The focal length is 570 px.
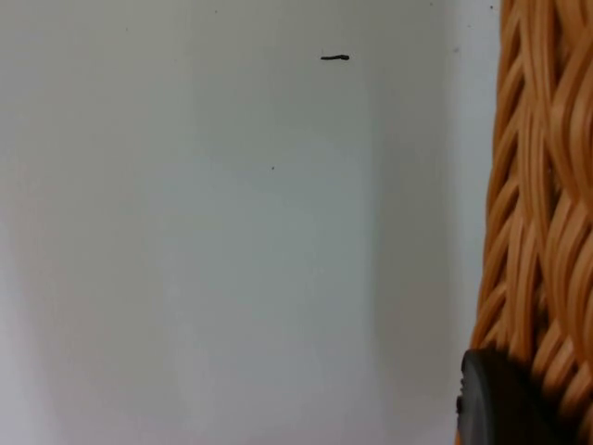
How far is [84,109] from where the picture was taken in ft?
0.724

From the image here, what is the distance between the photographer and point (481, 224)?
322mm

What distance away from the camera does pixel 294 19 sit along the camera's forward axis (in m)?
0.249

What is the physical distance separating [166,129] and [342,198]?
9.2cm

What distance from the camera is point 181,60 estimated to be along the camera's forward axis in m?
0.232

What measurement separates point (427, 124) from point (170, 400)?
184 millimetres

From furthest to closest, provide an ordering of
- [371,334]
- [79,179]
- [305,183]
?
[371,334], [305,183], [79,179]

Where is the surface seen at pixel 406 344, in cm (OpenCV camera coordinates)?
(5.9, 6.2, 31.8)

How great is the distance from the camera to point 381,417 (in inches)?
12.70

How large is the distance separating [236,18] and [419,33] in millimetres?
93

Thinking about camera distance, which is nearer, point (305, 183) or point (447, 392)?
point (305, 183)

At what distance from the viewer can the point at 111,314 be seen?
24.3 cm

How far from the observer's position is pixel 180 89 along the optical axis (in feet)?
0.768

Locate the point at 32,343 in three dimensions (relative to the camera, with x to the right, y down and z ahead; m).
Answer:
(-0.108, 0.045, 0.232)

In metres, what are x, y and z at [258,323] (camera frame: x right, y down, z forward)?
(-0.020, 0.044, 0.275)

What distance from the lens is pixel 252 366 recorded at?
0.279 metres

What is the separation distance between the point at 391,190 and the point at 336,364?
96mm

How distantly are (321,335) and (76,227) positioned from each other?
13.1cm

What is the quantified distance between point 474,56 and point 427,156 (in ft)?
0.184

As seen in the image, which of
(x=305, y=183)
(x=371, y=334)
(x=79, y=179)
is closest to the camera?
(x=79, y=179)

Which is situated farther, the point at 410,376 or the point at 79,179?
the point at 410,376

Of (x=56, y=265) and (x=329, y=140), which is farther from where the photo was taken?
(x=329, y=140)

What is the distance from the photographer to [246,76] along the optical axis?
24.5 centimetres
